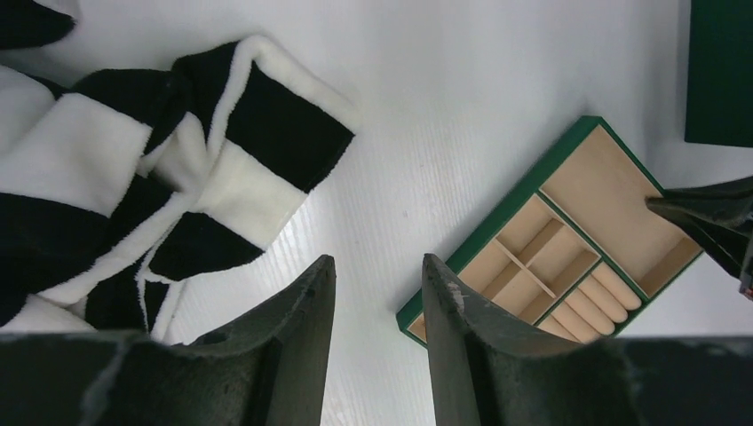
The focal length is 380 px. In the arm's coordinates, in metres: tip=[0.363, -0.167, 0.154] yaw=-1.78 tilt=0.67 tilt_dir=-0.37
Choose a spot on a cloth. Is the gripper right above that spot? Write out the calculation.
Cloth: pixel (165, 164)
Going straight down, the gripper lands at: (354, 196)
Error right in the image ≈ -0.113 m
Error up in the image ≈ 0.030 m
Image right, in the arm's axes = (cos(yaw), sin(yaw)) = (cos(-1.78), sin(-1.78)) = (-0.208, -0.978)
Image up, in the arm's axes = (-sin(yaw), cos(yaw)) = (0.978, -0.208)
Move = error right × image right + error up × image up = -0.113 × (-0.208, -0.978) + 0.030 × (0.978, -0.208) = (0.053, 0.104) m
Target = tip + move = (0.363, -0.167) + (0.053, 0.104) = (0.416, -0.063) m
Length of the move = √(0.053² + 0.104²) = 0.117 m
Lined up (within 0.02 m)? 0.117 ≥ 0.02, so no
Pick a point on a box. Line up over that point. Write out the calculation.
Box: pixel (571, 256)
Going straight down, the gripper lands at: (354, 196)
Error right in the image ≈ 0.173 m
Error up in the image ≈ -0.052 m
Image right, in the arm's axes = (cos(yaw), sin(yaw)) = (cos(-1.78), sin(-1.78)) = (-0.208, -0.978)
Image up, in the arm's axes = (-sin(yaw), cos(yaw)) = (0.978, -0.208)
Move = error right × image right + error up × image up = 0.173 × (-0.208, -0.978) + (-0.052) × (0.978, -0.208) = (-0.087, -0.158) m
Target = tip + move = (0.363, -0.167) + (-0.087, -0.158) = (0.276, -0.325) m
Length of the move = √((-0.087)² + (-0.158)²) = 0.180 m
Lined up to begin with (within 0.02 m)? 0.180 ≥ 0.02, so no
